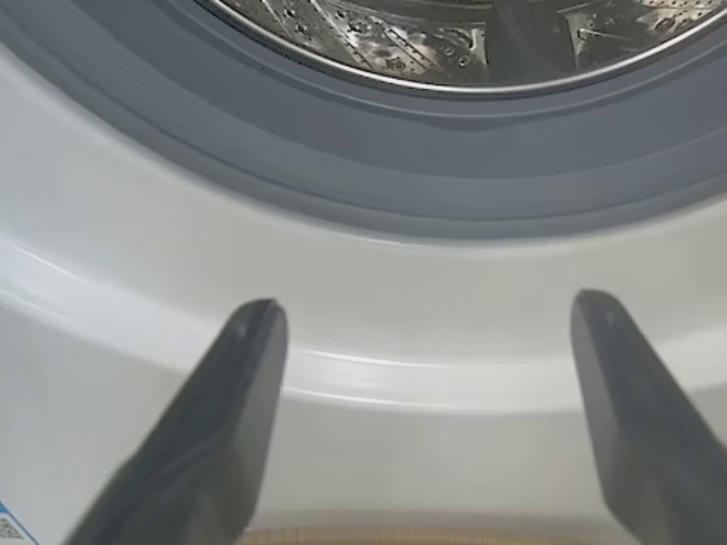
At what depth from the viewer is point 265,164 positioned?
0.251m

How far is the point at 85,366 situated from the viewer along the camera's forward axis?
0.318 meters

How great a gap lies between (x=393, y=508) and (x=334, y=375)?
9.5 cm

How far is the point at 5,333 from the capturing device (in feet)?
1.003

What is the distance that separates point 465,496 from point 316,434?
8.8 centimetres

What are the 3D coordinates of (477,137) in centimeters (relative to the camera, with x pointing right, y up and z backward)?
(4.0, 4.7, -25.6)

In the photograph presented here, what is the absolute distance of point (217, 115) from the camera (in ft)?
0.785

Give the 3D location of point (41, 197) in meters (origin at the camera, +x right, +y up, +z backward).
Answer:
(-0.112, 0.027, -0.270)

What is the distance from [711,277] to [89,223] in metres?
0.229

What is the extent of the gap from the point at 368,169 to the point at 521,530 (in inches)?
8.13

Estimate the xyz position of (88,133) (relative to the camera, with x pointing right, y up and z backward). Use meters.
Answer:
(-0.089, 0.046, -0.248)

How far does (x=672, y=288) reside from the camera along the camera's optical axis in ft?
0.905

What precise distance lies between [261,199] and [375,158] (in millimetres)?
43

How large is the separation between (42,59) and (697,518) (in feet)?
0.721

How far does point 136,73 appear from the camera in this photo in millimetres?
229

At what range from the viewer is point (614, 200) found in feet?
0.801

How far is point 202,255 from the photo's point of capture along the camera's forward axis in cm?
28.6

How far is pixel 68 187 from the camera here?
0.267 m
